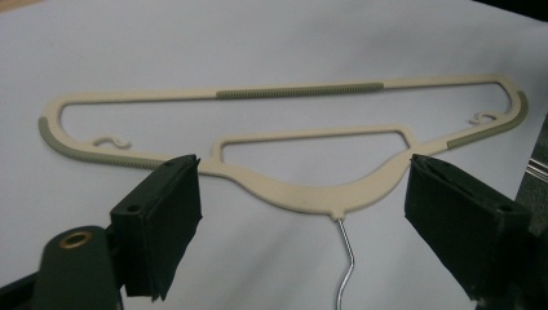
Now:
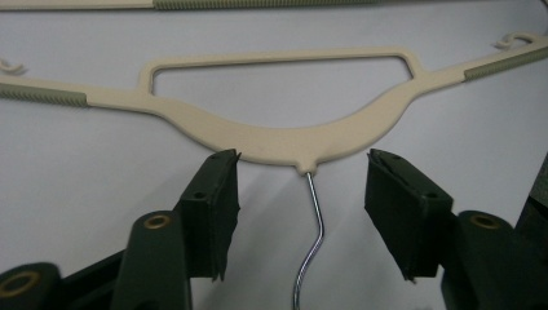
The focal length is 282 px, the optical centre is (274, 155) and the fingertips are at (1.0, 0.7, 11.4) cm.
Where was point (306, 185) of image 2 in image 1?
[338, 228]
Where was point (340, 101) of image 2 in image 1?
[357, 166]
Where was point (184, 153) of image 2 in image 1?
[248, 206]
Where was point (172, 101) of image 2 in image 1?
[237, 167]
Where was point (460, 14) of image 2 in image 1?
[441, 98]
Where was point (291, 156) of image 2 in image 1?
[326, 207]
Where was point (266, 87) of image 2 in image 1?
[303, 156]
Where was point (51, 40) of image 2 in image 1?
[146, 123]
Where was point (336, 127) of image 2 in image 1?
[357, 185]
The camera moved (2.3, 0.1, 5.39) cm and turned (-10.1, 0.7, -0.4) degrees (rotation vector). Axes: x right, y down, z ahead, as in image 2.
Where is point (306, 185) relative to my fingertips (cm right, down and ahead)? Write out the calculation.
Match in image 1: (338, 228)
Lens distortion: small
Corrected for the turn = (338, 228) rotated by (10.1, -0.7, 0.4) degrees = (332, 177)
Disparity in x = 332 - 306 = 26 px
Pixels from centre = 332 - 274 = 58 px
Depth = (focal length · move right - pixels from centre · move ahead) / disparity = (282 · 2.3 - 58 · 5.39) / 26 = (648.6 - 312.62) / 26 = 335.98 / 26 = 12.9 cm
Right of the camera = (x - centre x) · depth / focal length = (306 - 274) · 12.9 / 282 = 1.5 cm
Down from the camera = (y - centre y) · depth / focal length = (185 - 155) · 12.9 / 282 = 1.4 cm
From the fingertips = (right, down, depth) - fingertips = (1.5, 1.4, 12.9) - (1.0, 0.7, 11.4) = (0.5, 0.7, 1.5) cm
Is that point where the fingertips would close? maybe
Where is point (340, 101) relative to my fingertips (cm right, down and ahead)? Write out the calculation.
Match in image 1: (357, 166)
Lens distortion: small
Corrected for the turn = (357, 166) rotated by (10.1, -0.7, 0.4) degrees = (354, 117)
Disparity in y = 117 - 101 = 16 px
Pixels from centre = 117 - 155 = -38 px
Depth = (focal length · move down - pixels from centre · move ahead) / disparity = (282 · 0.1 - (-38) · 5.39) / 16 = (28.2 - (-204.82)) / 16 = 233.02 / 16 = 14.6 cm
Right of the camera = (x - centre x) · depth / focal length = (340 - 274) · 14.6 / 282 = 3.4 cm
Down from the camera = (y - centre y) · depth / focal length = (101 - 155) · 14.6 / 282 = -2.8 cm
From the fingertips = (right, down, depth) - fingertips = (3.4, -2.8, 14.6) - (1.0, 0.7, 11.4) = (2.4, -3.5, 3.2) cm
Is that point where the fingertips would close? no
